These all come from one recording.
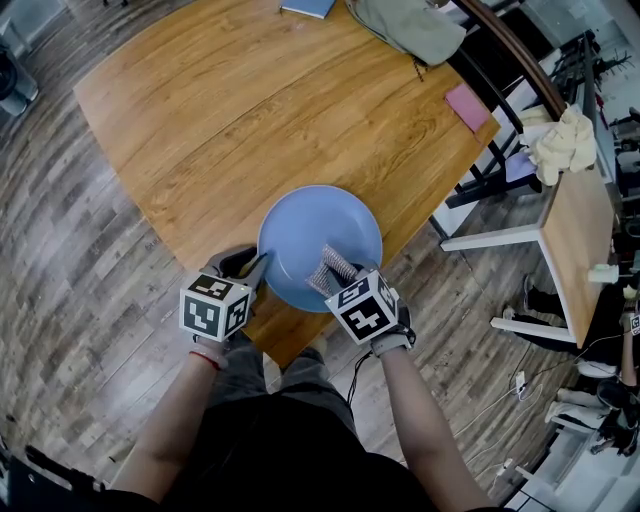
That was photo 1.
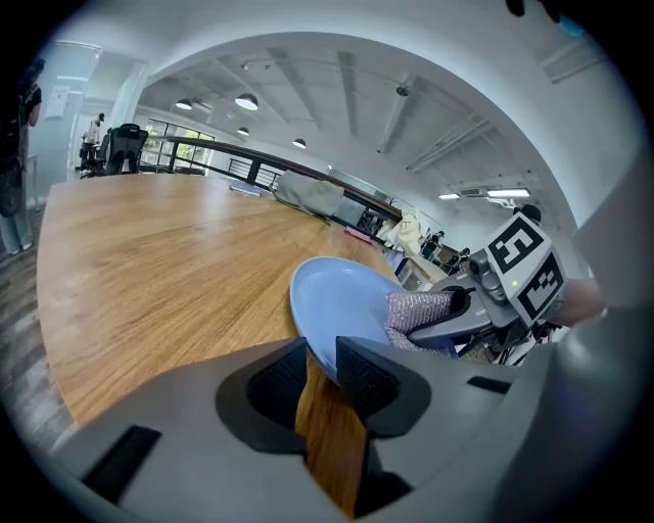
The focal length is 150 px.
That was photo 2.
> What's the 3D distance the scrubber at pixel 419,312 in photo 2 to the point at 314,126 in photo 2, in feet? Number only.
20.8
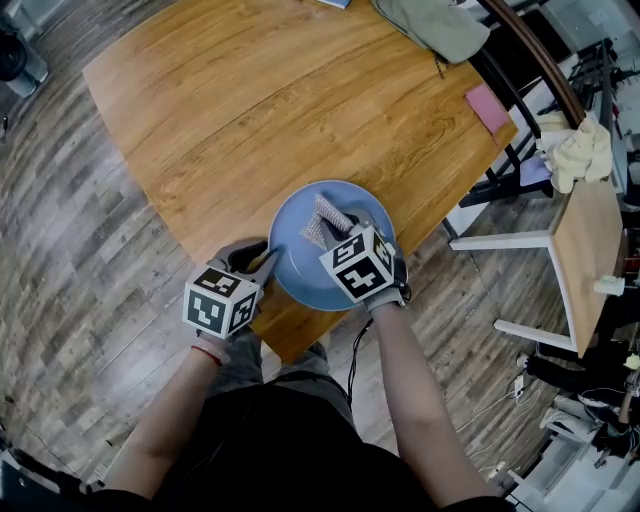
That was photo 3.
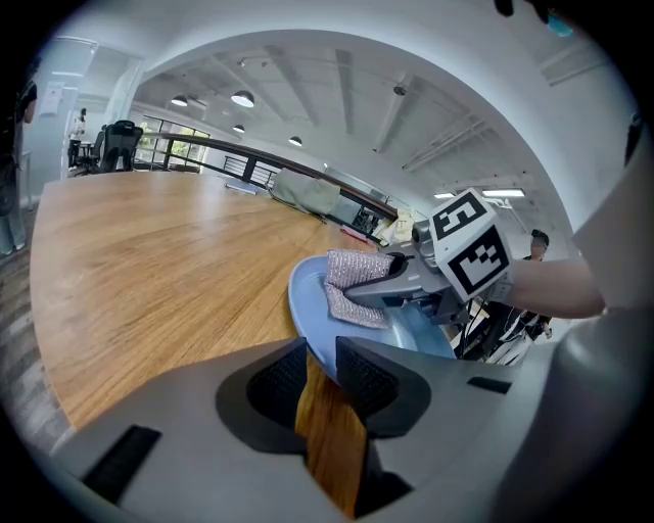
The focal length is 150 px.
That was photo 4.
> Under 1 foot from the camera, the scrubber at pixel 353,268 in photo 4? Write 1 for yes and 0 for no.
1
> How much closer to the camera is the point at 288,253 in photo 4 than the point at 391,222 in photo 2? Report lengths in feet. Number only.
2.2
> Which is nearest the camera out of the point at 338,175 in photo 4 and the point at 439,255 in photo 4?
point at 439,255 in photo 4
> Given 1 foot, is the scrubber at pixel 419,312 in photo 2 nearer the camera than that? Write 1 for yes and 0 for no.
1
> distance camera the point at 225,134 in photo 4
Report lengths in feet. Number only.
14.8
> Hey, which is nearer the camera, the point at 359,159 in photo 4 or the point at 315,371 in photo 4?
point at 315,371 in photo 4
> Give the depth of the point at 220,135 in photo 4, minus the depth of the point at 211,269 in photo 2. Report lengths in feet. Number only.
13.9
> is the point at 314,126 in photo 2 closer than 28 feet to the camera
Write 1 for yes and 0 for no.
1
